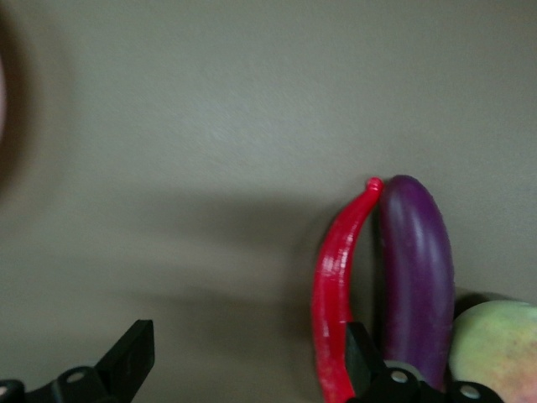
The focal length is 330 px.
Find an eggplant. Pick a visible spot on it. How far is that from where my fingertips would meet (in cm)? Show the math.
Where the fingertips would meet: pixel (250, 328), depth ≈ 16.4 cm
Eggplant: pixel (416, 248), depth ≈ 18.8 cm
Forward = object depth - fingertip depth = 18.8 - 16.4 = 2.4 cm
Right of the fingertips ≈ 9.5 cm
Down from the fingertips ≈ -3.7 cm
Total distance = sqrt(forward^2 + right^2 + down^2) = sqrt(2.4^2 + 9.5^2 + (-3.7)^2) = 10.5 cm
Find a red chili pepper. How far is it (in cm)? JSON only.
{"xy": [331, 304], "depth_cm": 20.1}
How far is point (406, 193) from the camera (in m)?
0.192
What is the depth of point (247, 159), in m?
0.212
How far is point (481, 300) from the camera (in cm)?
22.7
